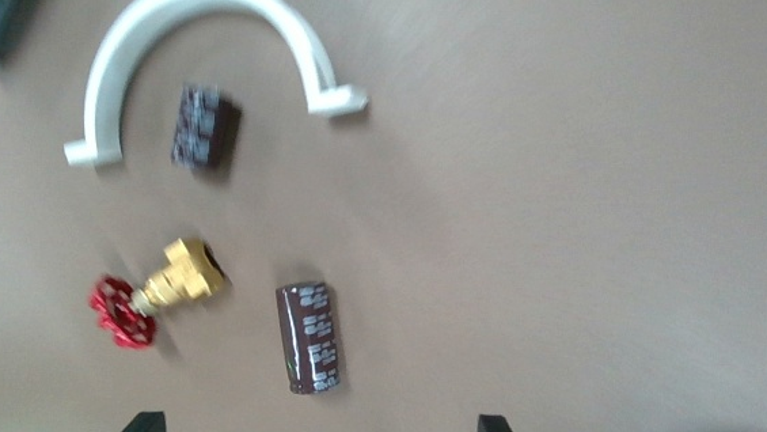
Question: The brown cylindrical capacitor at pixel (x=311, y=337) — how long is it? [cm]
Answer: ~6.3 centimeters

Question: Would a 2 centimeters slot accommodate the brown cylindrical capacitor at pixel (x=311, y=337) widthwise?
Answer: No

